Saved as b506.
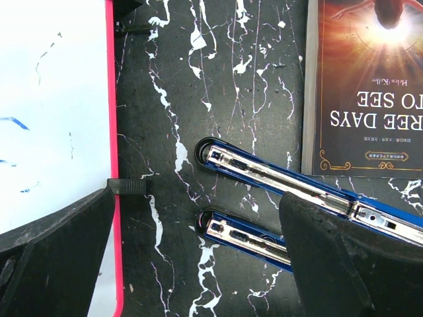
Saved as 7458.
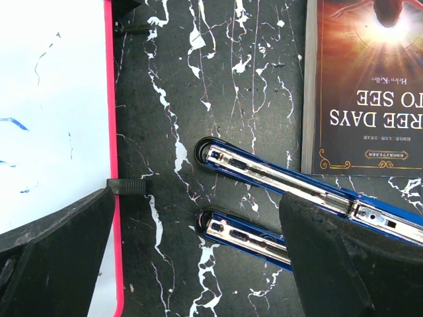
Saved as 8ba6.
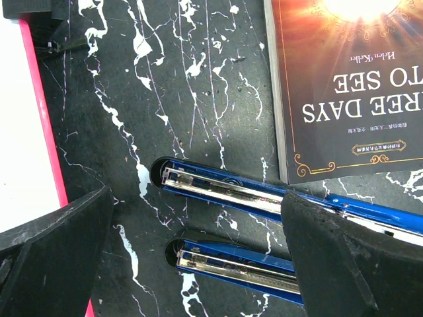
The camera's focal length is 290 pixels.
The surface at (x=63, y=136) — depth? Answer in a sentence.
That's 24.1 centimetres.
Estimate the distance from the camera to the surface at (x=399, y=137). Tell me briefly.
Looks like 21.5 centimetres.
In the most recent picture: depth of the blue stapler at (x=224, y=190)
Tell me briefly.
Roughly 21.0 centimetres.
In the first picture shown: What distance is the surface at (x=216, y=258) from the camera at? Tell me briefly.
26.6 centimetres from the camera.
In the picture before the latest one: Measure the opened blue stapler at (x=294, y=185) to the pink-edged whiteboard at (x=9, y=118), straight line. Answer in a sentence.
The distance is about 21.7 centimetres.
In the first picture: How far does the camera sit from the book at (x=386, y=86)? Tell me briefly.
Estimated at 25.8 centimetres.
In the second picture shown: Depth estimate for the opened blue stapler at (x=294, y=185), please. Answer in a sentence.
The opened blue stapler at (x=294, y=185) sits about 24.3 centimetres away.
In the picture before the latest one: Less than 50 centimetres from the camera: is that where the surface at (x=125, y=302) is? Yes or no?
Yes
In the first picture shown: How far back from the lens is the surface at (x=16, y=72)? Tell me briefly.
Maybe 18.3 centimetres.
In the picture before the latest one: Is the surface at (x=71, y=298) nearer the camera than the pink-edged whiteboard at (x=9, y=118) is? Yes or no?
Yes
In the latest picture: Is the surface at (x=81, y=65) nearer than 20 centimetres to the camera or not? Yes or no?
No
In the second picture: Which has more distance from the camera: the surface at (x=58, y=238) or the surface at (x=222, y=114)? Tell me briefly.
The surface at (x=222, y=114).
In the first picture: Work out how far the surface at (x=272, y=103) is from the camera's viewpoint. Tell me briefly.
Close to 26.8 centimetres.
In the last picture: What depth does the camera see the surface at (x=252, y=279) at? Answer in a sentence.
That's 21.2 centimetres.
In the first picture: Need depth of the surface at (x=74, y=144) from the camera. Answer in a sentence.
The camera is 20.6 centimetres from the surface at (x=74, y=144).
